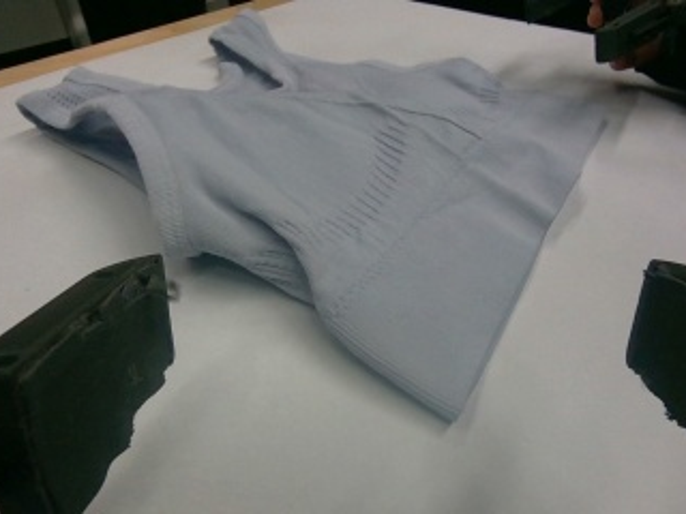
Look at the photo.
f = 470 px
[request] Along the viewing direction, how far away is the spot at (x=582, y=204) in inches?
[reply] The range from the camera to the spot at (x=582, y=204) is 10.4 inches.
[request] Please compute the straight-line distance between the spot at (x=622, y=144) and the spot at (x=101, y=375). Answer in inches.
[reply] The real-world distance between the spot at (x=622, y=144) and the spot at (x=101, y=375) is approximately 13.9 inches.
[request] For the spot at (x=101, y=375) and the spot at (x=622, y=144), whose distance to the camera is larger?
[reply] Given the spot at (x=101, y=375) and the spot at (x=622, y=144), the farther one from the lens is the spot at (x=622, y=144).
